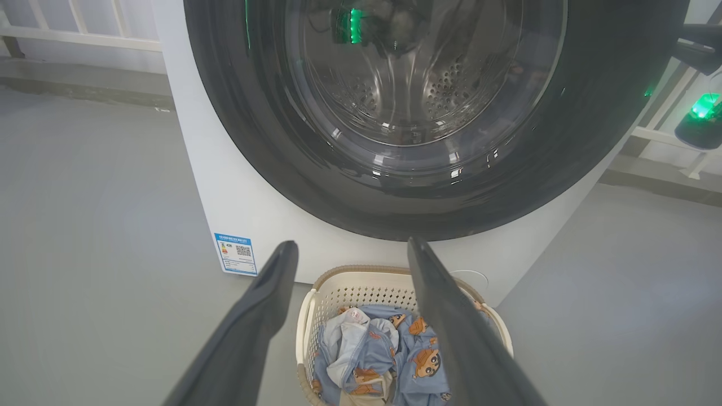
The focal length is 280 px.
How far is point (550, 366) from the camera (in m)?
0.502
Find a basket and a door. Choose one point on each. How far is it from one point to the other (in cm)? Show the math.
Basket: at (361, 270), depth ≈ 47.5 cm
Door: at (253, 140), depth ≈ 34.0 cm
Difference across the image ≈ 23.6 cm
Depth difference = 47.5 - 34.0 = 13.5 cm
Total distance = √(difference across the image² + depth difference²) = √(23.6² + 13.5²) = 27.2 cm
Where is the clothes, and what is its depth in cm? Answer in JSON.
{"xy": [390, 361], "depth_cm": 42.8}
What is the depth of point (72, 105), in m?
1.085
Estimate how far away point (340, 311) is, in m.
0.496
